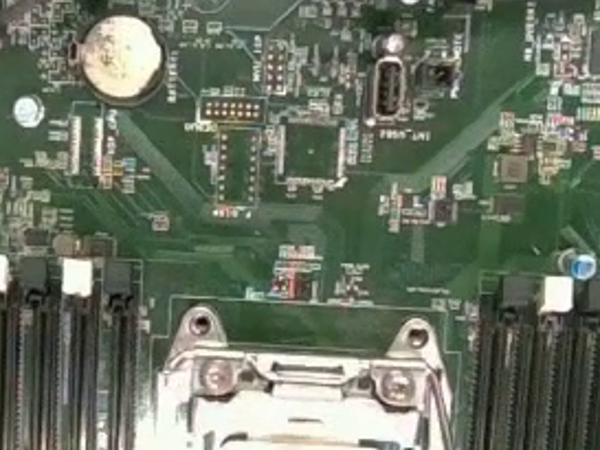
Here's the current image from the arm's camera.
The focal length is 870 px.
depth of point (x=97, y=36) (millimetres): 215
measured distance point (x=273, y=97) to point (x=130, y=420) (millimetres): 91
point (x=482, y=183)–point (x=97, y=36) distance (millimetres): 104
depth to point (x=273, y=97) (millimetres): 224
